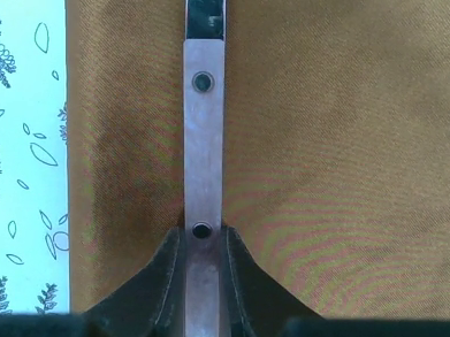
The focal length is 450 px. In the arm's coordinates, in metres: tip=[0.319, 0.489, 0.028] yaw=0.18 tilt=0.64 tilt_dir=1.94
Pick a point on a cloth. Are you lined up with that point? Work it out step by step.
Cloth: at (401, 174)
Going straight down, the gripper lands at: (207, 232)
Offset right in the picture ≈ 0.061 m
Offset up in the picture ≈ 0.022 m
Picture right, in the arm's axes = (cos(yaw), sin(yaw)) = (cos(0.18), sin(0.18)) = (0.984, 0.179)
Picture up, in the arm's axes = (-sin(yaw), cos(yaw)) = (-0.179, 0.984)
Move = offset right × picture right + offset up × picture up = 0.061 × (0.984, 0.179) + 0.022 × (-0.179, 0.984) = (0.056, 0.033) m
Goal = tip + move = (0.319, 0.489) + (0.056, 0.033) = (0.375, 0.522) m
Length of the move = √(0.056² + 0.033²) = 0.065 m
Lined up (within 0.02 m)? 0.065 ≥ 0.02, so no
